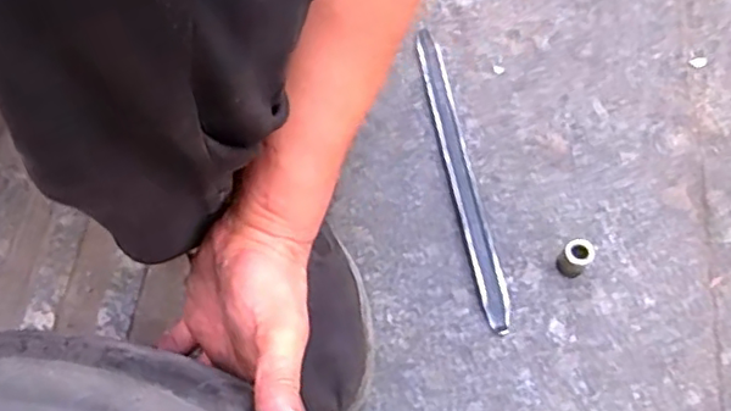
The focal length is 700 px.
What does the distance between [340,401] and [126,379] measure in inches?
6.34

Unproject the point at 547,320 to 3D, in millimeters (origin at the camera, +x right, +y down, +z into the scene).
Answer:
(137, 88, 543)

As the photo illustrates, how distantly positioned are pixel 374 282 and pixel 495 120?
0.186 metres

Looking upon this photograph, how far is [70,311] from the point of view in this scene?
0.531 metres

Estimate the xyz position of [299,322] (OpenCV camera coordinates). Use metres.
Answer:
(-0.038, 0.066, 0.385)

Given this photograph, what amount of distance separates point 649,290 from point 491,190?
14.2cm

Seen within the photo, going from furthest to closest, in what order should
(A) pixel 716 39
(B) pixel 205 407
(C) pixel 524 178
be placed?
(A) pixel 716 39 > (C) pixel 524 178 > (B) pixel 205 407

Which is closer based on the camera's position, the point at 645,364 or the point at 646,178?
the point at 645,364

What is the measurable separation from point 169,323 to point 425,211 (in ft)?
0.738

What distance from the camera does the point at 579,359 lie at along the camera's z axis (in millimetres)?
531

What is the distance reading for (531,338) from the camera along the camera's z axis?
536mm

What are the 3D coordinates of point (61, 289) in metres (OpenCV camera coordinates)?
(-0.245, 0.068, 0.539)

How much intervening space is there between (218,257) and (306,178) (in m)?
0.073

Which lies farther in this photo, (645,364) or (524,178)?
(524,178)

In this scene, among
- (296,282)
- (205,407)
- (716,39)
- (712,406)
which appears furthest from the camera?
(716,39)

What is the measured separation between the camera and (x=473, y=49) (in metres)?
0.652

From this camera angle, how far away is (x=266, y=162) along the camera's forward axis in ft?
1.291

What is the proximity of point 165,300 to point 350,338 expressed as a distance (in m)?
0.155

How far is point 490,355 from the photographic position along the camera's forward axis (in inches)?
20.79

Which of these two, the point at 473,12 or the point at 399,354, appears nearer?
the point at 399,354

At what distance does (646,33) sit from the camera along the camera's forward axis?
2.207 feet

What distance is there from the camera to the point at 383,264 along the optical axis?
0.557 meters

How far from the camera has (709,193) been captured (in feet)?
1.966
